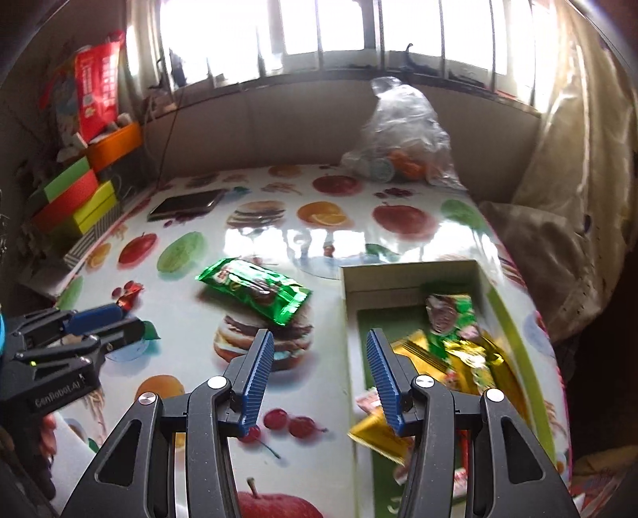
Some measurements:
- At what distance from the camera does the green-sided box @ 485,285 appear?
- Roughly 0.200m.
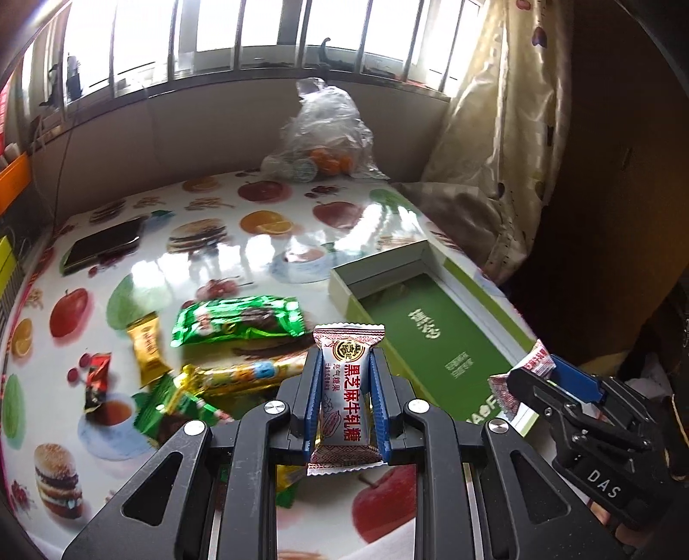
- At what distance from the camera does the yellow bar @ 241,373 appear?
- Roughly 0.185m.
